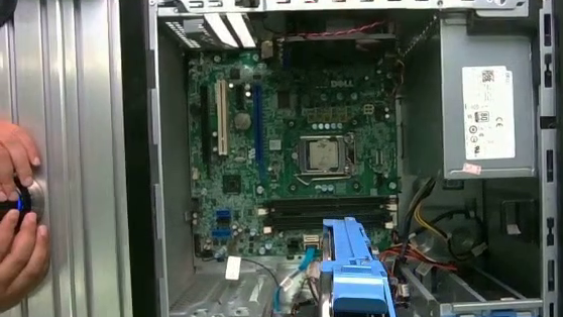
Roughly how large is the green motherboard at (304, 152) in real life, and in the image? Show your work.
Real span ≈ 24.3 cm
Edges: (190, 156), (396, 150)
Span in the image = √((396 - 190)² + (156 - 150)²) = 206 px
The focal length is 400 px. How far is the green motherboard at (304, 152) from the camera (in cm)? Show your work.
Distance from the camera = focal length · real span / span in the image = 400 · 24.3 / 206 = 47.2 cm
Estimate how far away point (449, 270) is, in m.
0.452
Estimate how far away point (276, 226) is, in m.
0.470
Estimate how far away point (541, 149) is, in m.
0.328
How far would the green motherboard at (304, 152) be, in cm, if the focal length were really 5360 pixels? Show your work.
Distance from the camera = focal length · real span / span in the image = 5360 · 24.3 / 206 = 632.3 cm
